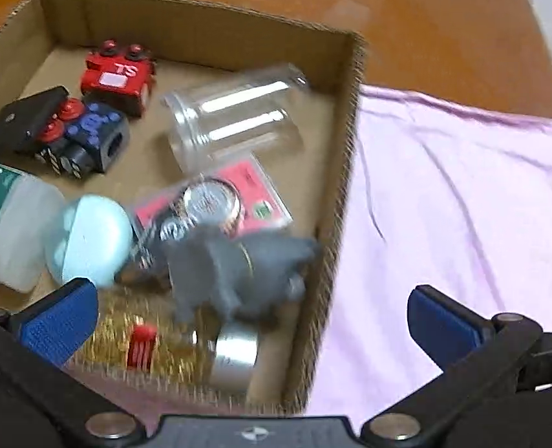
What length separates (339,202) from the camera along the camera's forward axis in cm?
24.1

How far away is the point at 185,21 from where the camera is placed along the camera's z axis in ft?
1.04

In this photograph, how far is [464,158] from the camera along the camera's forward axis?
0.35 metres

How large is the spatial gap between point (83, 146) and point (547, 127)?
37.6 centimetres

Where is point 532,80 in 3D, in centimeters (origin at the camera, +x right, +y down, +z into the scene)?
(25.3, -13.3, 40.7)

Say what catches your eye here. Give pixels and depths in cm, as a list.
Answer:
- pink card (265,197): 28.5 cm
- grey figurine (239,262): 21.4 cm

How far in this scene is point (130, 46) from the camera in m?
0.31

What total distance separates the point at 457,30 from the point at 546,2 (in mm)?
1872

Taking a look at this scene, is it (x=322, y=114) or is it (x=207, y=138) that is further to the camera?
(x=322, y=114)

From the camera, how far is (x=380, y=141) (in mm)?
350

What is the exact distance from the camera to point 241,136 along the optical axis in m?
0.29

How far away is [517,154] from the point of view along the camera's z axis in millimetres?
356

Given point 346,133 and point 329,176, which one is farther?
point 329,176

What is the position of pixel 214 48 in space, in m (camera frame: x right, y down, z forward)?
(-0.045, -0.128, 0.334)

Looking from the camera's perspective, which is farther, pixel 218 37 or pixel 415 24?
pixel 415 24

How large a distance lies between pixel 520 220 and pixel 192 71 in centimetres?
27.5

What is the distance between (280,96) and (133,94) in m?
0.10

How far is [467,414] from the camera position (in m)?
0.06
